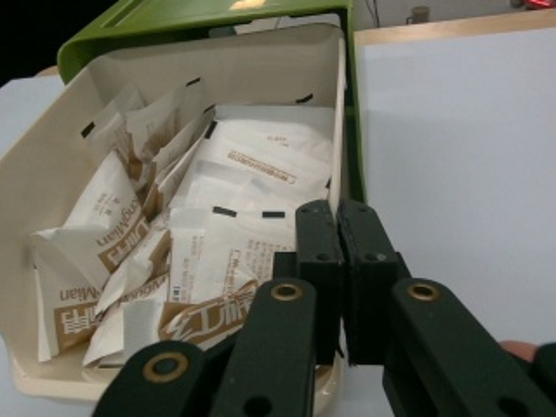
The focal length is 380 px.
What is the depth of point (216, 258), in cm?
15.5
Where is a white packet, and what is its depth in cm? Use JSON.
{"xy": [106, 134], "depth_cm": 19.3}
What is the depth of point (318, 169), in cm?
17.9
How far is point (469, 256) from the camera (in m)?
0.212
